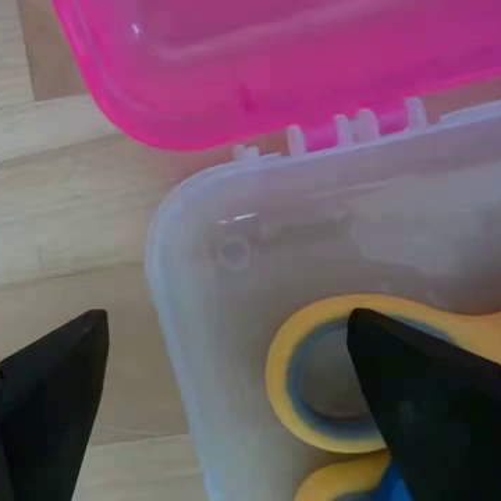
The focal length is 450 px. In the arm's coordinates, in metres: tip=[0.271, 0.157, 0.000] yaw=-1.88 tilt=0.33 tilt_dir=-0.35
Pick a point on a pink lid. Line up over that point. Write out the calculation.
Pink lid: at (210, 71)
Going straight down, the gripper lands at: (224, 329)
Error right in the picture ≈ -0.003 m
Error up in the picture ≈ 0.066 m
Picture right, in the arm's axes = (cos(yaw), sin(yaw)) = (cos(-1.88), sin(-1.88)) = (-0.304, -0.953)
Picture up, in the arm's axes = (-sin(yaw), cos(yaw)) = (0.953, -0.304)
Move = error right · picture right + error up · picture up = -0.003 · (-0.304, -0.953) + 0.066 · (0.953, -0.304) = (0.064, -0.017) m
New position = tip + move = (0.271, 0.157) + (0.064, -0.017) = (0.335, 0.140) m
Length of the move = √(0.064² + (-0.017)²) = 0.066 m
Lined up to begin with (within 0.02 m)? 0.066 ≥ 0.02, so no
